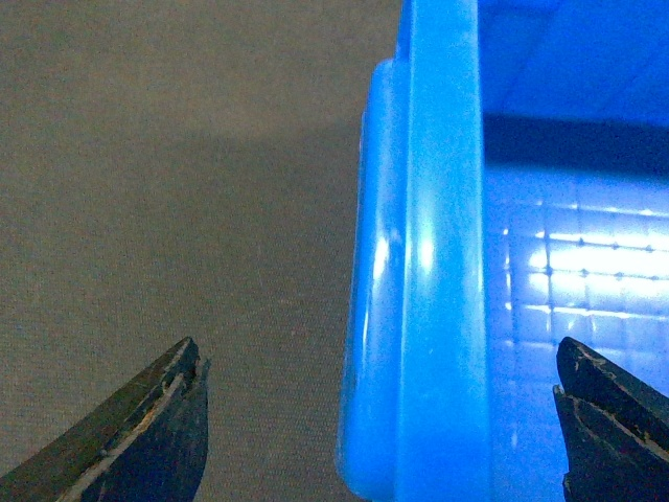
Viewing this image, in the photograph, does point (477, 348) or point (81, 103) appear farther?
point (81, 103)

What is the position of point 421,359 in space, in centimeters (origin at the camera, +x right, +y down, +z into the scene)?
(1.4, 1.9, 7.9)

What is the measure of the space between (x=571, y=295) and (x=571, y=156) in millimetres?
94

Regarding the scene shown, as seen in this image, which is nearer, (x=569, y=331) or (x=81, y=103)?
(x=569, y=331)

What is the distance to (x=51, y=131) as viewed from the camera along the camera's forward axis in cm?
27.5

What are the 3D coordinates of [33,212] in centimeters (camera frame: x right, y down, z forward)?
(-18.9, -2.9, 25.4)

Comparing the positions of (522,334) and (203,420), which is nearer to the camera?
(203,420)

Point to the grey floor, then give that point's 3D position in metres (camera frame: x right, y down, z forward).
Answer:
[157, 189], at (-0.117, -0.044, 0.262)

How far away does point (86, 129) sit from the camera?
10.89 inches

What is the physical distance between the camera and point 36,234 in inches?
9.82

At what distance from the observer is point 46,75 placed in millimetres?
291

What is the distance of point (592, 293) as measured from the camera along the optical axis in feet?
0.806

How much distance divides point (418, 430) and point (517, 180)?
0.751 feet

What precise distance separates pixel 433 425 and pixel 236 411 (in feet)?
0.543

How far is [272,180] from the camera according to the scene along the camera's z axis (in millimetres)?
265

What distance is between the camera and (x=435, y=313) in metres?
0.082

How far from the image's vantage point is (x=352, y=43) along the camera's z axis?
12.08 inches

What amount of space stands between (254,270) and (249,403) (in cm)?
7.3
